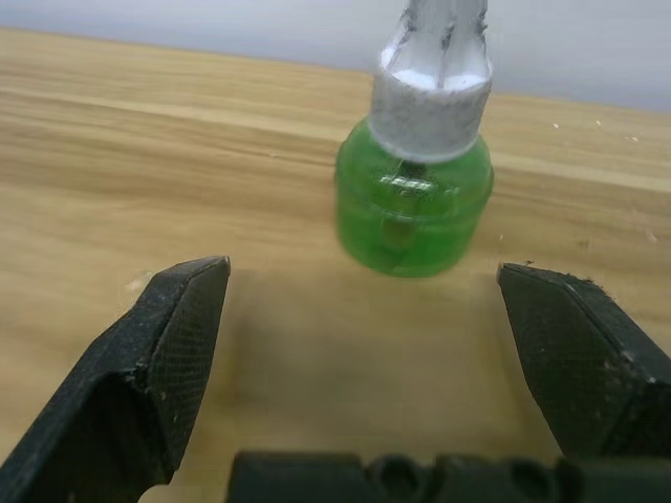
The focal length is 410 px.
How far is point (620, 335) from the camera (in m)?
0.065
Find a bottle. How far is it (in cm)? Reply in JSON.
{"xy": [413, 167], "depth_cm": 9.3}
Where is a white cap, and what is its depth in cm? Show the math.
Location: (432, 84)
Opposite edges: (374, 81), (491, 81)
Span in pixels = 491 - 374 = 117 px
True span ≈ 2.3 cm
Distance = focal length × true span / span in pixels = 410 × 2.3 / 117 = 8.1 cm
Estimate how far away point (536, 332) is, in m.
0.086
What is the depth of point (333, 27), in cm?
19.0
